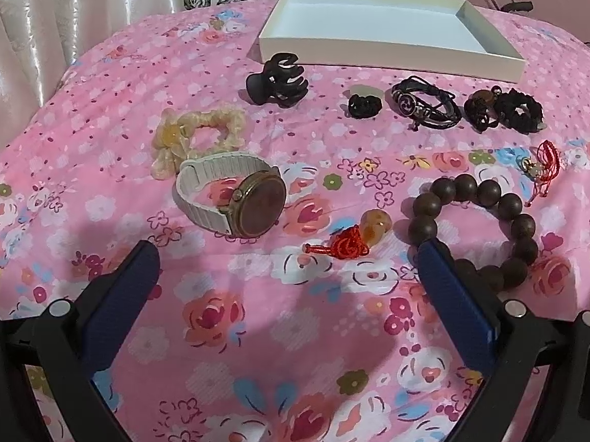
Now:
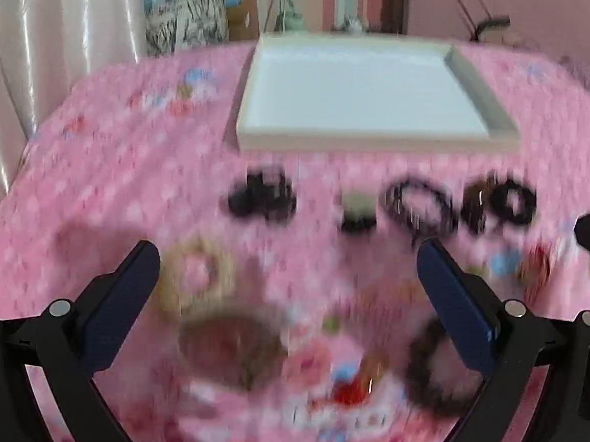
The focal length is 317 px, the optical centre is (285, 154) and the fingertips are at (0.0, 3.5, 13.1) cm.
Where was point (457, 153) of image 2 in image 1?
[463, 76]
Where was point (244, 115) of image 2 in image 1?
[267, 30]
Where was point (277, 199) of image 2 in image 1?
[291, 84]
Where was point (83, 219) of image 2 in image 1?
[114, 108]
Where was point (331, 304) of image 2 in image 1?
[334, 165]
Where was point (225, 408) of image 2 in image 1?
[213, 255]
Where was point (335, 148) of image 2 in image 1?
[347, 62]
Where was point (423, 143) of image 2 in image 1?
[429, 57]
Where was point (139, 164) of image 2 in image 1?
[170, 72]
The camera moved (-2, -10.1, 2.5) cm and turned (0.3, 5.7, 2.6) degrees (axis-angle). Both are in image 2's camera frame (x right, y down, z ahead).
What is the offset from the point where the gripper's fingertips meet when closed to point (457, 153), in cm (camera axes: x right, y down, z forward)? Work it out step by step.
In image 1: (463, 76)
Lens distortion: too large to triangulate
Estimated depth ~ 31.1 cm
Right of the camera ~ 18.8 cm
Down from the camera ~ -0.2 cm
Offset = (right, down, depth) - fingertips = (18.8, -0.2, 31.1) - (0.0, 3.5, 13.1) = (18.8, -3.7, 18.0) cm
Between the fingers? no
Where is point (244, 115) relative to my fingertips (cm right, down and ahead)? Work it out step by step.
In image 1: (267, 30)
Lens distortion: too large to triangulate
Estimated depth ~ 34.4 cm
Right of the camera = (x - centre x) * depth / focal length = (244 - 285) * 34.4 / 317 = -4.4 cm
Down from the camera = (y - centre y) * depth / focal length = (115 - 154) * 34.4 / 317 = -4.2 cm
Offset = (right, down, depth) - fingertips = (-4.4, -4.2, 34.4) - (0.0, 3.5, 13.1) = (-4.4, -7.7, 21.3) cm
Between the fingers? no
